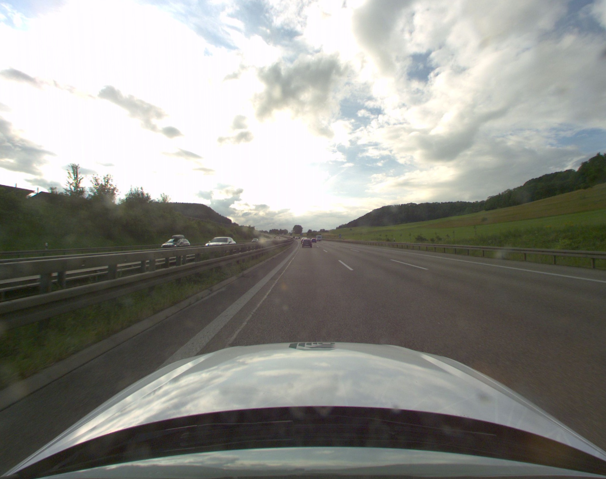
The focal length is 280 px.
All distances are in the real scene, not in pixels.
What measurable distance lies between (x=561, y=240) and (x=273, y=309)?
21.6 m

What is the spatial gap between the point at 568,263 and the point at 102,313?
1930 cm

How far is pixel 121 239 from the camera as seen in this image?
133 ft

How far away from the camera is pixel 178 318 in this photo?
17.9ft

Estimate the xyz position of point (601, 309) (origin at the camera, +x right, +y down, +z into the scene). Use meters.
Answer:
(5.95, 1.38, 5.51)

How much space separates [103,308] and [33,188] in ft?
135

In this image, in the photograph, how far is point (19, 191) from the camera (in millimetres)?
34197

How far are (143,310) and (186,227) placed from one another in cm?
6281

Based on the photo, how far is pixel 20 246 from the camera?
2578cm

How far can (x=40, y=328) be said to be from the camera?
4019 millimetres

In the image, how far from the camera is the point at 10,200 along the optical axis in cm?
2823

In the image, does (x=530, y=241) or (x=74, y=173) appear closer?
(x=530, y=241)

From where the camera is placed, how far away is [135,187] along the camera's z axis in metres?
54.1

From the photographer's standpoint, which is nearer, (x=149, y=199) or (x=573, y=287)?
(x=573, y=287)

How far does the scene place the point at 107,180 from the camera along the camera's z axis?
45.1 meters

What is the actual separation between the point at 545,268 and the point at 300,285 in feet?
36.5

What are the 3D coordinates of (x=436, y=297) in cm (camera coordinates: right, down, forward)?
(329, 141, 685)

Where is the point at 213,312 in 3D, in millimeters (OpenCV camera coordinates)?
(-1838, 1485, 5832)

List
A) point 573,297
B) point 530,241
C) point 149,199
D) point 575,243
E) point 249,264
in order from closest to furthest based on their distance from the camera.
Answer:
1. point 573,297
2. point 249,264
3. point 575,243
4. point 530,241
5. point 149,199

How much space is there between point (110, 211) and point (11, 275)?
41468 mm

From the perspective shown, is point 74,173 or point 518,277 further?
point 74,173

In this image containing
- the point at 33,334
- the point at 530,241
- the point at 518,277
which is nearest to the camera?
the point at 33,334

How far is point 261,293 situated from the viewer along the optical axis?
25.7 feet
